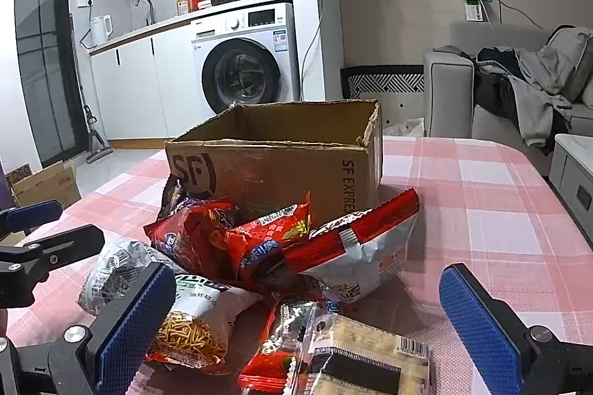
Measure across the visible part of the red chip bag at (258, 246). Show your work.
Real size ≈ 6.5 cm
Edge pixels: (231, 260), (310, 223)
Size in pixels = √((310 − 231)² + (260 − 223)²) = 87 px
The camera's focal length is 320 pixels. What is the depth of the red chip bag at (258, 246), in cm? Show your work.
Depth = focal length × real size / size in pixels = 320 × 6.5 / 87 = 23.9 cm
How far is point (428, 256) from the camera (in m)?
0.293
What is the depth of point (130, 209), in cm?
43.4
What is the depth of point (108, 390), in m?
0.054
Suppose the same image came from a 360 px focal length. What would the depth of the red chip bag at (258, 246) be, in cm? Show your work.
Depth = focal length × real size / size in pixels = 360 × 6.5 / 87 = 26.9 cm
